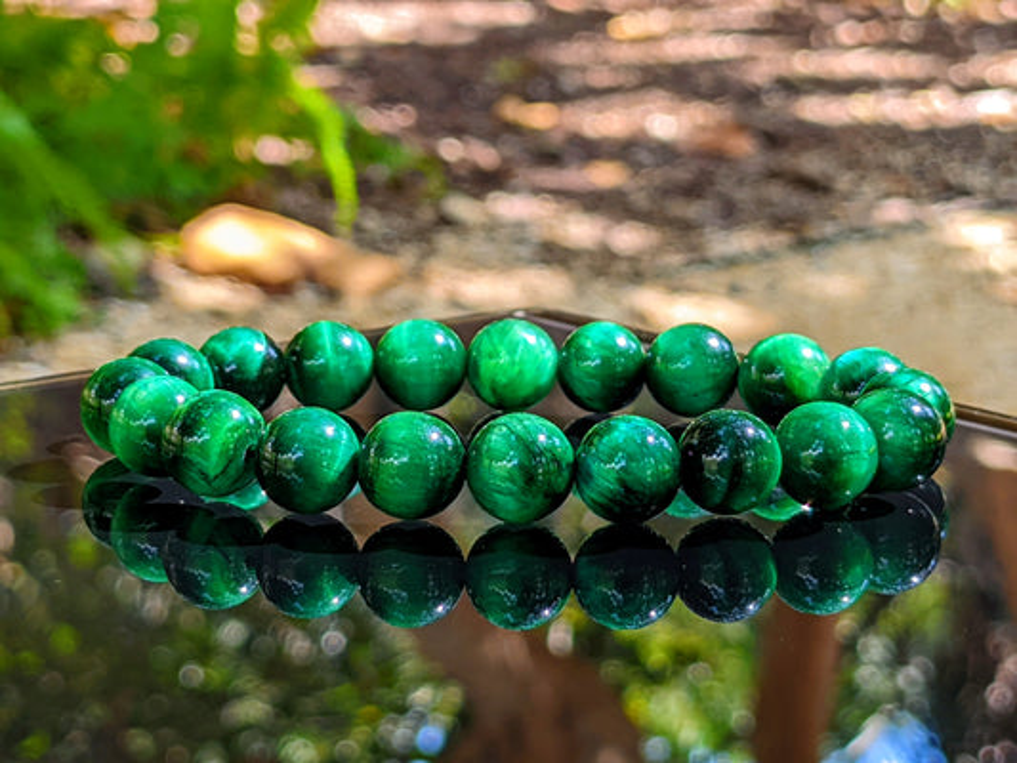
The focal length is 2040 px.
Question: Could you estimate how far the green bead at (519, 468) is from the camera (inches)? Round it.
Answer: about 7 in

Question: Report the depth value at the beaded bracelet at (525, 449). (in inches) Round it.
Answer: about 7 in

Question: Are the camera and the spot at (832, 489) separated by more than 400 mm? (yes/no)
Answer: no

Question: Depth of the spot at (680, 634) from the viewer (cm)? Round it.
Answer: about 16 cm

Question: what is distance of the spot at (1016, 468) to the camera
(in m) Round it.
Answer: about 0.19 m

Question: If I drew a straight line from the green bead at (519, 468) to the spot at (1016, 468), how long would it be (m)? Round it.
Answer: about 0.05 m

